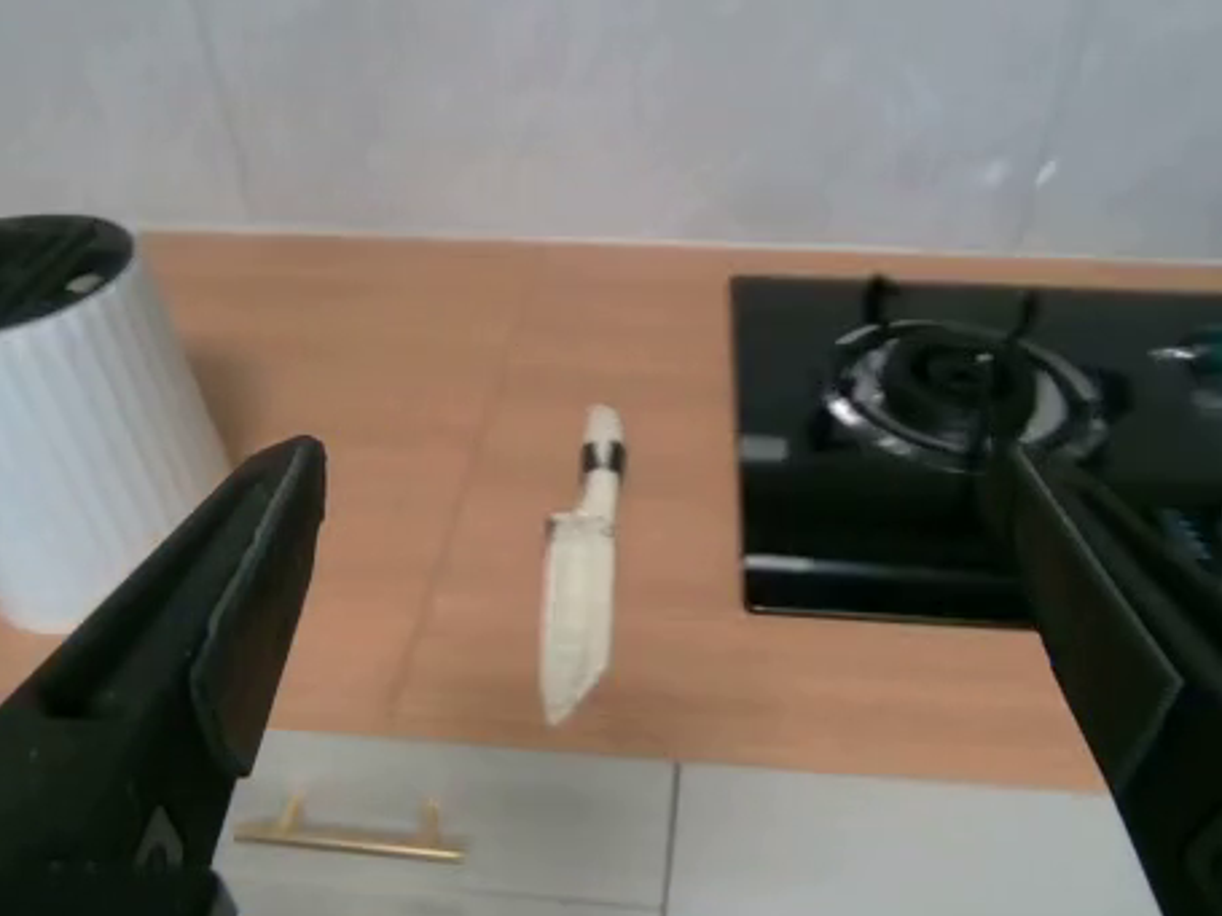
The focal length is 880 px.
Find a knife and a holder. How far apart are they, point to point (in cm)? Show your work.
Knife: pixel (581, 570), depth ≈ 54.1 cm
Holder: pixel (44, 404), depth ≈ 41.6 cm
Offset across the image ≈ 26.9 cm
Depth offset = 54.1 - 41.6 = 12.5 cm
Distance = √(offset across the image² + depth offset²) = √(26.9² + 12.5²) = 29.7 cm
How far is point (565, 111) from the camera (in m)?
0.83
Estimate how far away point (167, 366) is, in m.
0.48
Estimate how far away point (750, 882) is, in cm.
42.1
